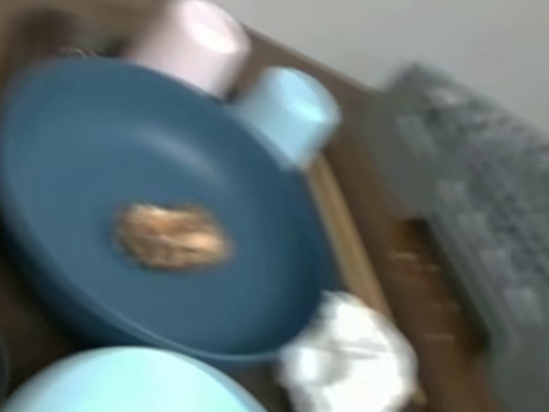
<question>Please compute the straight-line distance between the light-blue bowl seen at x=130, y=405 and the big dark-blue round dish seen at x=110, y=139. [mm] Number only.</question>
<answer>172</answer>
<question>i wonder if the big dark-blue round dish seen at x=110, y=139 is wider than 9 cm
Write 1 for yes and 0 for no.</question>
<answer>1</answer>
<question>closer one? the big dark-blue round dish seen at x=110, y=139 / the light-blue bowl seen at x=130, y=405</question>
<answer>light-blue bowl</answer>
